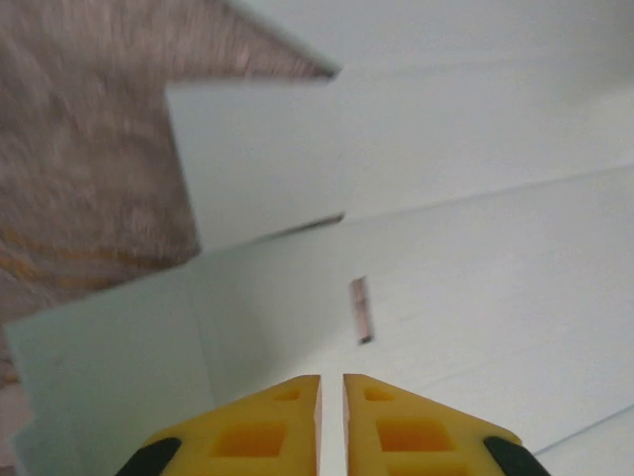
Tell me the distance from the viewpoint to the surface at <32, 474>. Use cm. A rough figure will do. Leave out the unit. 10
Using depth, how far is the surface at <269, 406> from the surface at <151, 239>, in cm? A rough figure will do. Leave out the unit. 5
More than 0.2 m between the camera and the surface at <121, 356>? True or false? False
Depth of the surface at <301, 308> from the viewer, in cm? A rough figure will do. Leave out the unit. 12
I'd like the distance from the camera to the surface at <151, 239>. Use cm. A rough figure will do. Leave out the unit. 10
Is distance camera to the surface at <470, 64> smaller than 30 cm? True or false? True
